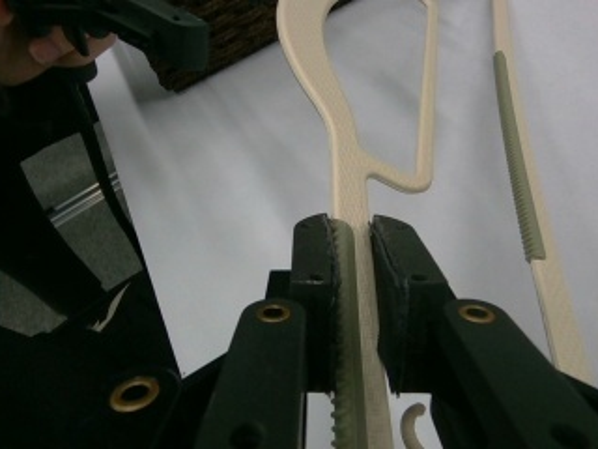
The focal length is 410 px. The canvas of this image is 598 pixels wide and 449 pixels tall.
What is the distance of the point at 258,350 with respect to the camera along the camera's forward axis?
6.1 centimetres

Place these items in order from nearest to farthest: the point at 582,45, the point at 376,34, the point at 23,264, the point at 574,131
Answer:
the point at 574,131, the point at 582,45, the point at 376,34, the point at 23,264

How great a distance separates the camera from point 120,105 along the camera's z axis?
0.36m

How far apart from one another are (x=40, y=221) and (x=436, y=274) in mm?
473

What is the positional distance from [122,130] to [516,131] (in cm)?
29.4

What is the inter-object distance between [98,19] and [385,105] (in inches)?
6.68

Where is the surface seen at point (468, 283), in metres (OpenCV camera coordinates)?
(0.078, 0.027, 0.184)

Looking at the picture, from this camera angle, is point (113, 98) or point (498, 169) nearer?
point (498, 169)

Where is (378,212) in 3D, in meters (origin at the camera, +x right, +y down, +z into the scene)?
(0.044, -0.007, 0.221)

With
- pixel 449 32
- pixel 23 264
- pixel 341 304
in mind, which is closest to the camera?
pixel 341 304

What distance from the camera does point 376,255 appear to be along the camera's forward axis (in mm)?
92

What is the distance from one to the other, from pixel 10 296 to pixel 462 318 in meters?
1.56

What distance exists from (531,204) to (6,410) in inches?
12.24

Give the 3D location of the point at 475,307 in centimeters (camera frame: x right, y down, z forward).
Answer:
(3.1, 1.4, 6.9)

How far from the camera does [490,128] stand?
0.23 meters

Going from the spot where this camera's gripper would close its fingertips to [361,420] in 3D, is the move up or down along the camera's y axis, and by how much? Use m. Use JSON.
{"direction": "down", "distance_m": 0.028}

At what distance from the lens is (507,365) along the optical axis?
5.5 cm

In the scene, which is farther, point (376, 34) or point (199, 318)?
point (376, 34)

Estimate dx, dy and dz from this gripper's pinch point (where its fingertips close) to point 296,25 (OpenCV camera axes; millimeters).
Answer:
(-14, -83, 41)

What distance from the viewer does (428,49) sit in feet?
0.90

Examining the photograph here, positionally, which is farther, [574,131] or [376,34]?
[376,34]

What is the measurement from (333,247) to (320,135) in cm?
18.6

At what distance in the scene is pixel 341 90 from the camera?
131 mm

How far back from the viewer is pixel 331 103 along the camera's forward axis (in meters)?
0.13

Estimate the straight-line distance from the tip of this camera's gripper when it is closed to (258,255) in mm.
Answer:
122

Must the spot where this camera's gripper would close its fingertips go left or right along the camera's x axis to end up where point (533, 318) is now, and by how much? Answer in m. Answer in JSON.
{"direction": "right", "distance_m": 0.087}

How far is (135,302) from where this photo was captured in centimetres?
36.2
